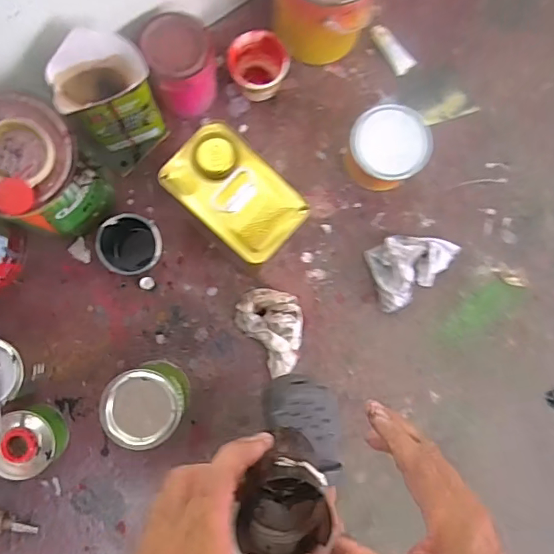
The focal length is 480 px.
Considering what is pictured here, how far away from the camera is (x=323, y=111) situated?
0.88m

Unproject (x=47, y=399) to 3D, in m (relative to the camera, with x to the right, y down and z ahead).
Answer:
(-0.381, 0.204, 0.791)

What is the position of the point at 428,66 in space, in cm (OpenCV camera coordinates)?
(29.3, -40.6, 92.1)

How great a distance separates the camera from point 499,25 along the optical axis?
927 millimetres

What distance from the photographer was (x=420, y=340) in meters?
0.85

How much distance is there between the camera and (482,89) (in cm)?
91.4

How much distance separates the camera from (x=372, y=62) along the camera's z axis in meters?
0.91

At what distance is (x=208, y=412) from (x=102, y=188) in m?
0.41

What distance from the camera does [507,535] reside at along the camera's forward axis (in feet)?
2.63

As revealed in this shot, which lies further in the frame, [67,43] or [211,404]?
[211,404]

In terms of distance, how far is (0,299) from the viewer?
789mm

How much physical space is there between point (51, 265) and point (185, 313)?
0.797 ft

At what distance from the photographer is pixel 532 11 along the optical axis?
0.98 metres

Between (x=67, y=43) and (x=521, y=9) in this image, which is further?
(x=521, y=9)

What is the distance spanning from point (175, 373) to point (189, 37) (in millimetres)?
527

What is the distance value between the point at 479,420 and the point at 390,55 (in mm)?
682

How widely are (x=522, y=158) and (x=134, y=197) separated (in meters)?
0.73

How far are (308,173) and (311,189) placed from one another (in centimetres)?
2.9

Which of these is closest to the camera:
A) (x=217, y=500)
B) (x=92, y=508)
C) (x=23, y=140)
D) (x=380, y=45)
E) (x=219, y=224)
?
(x=217, y=500)

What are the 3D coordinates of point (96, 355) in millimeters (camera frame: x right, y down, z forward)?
(-309, 134, 815)

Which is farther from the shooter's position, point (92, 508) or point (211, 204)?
point (92, 508)

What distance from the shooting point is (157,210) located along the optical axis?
0.85 m

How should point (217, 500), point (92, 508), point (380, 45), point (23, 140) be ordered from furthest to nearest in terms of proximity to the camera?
point (380, 45), point (92, 508), point (23, 140), point (217, 500)
